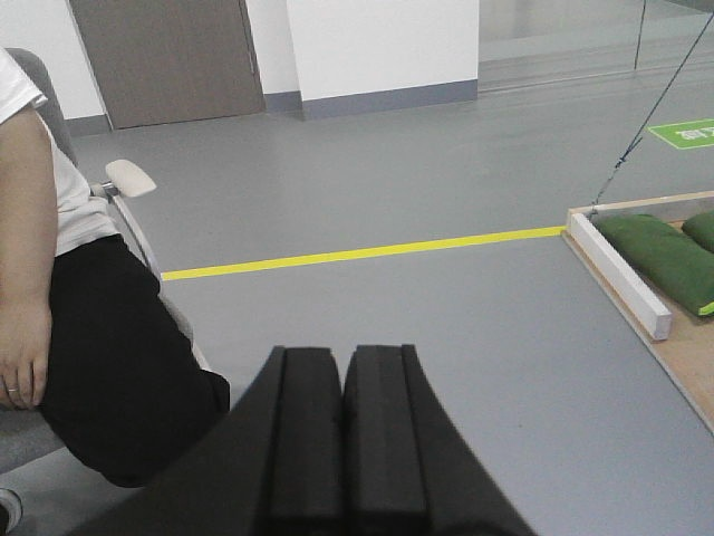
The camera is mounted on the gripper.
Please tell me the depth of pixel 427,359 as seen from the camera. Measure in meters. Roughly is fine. Depth: 1.37 m.
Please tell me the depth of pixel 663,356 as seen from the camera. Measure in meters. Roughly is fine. Depth: 1.27 m.
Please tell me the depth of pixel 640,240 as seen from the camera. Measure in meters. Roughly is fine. Depth: 1.54 m.
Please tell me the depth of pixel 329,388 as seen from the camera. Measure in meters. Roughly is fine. Depth: 0.11 m.
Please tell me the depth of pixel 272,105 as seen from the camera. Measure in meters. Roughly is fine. Depth: 3.29 m.
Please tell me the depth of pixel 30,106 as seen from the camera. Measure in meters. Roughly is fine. Depth: 0.86 m.
